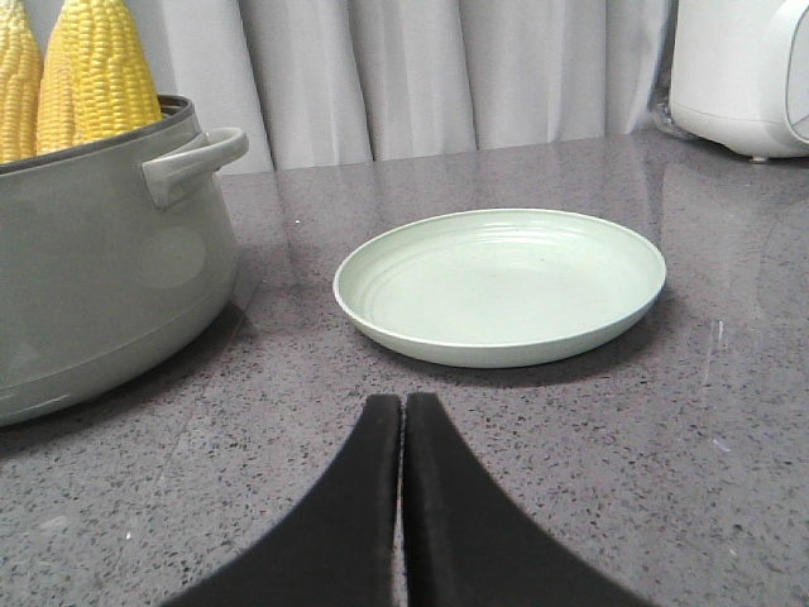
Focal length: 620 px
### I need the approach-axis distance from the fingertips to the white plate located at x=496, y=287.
Approx. 27.6 centimetres

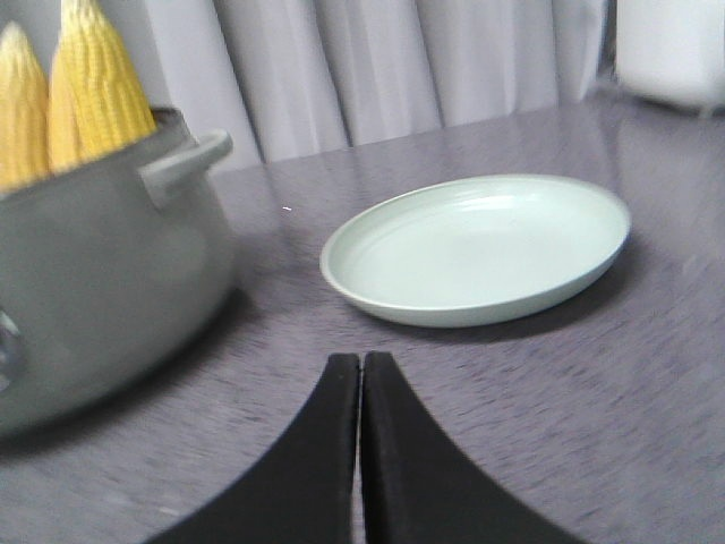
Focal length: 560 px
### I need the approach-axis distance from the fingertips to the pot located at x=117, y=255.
Approx. 18.5 centimetres

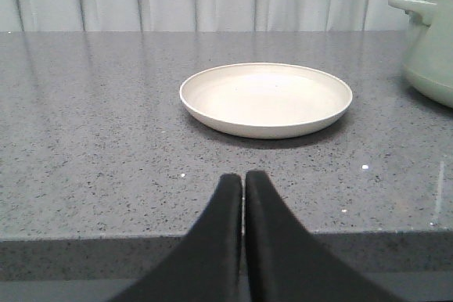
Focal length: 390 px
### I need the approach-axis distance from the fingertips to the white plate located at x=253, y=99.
Approx. 34.0 centimetres

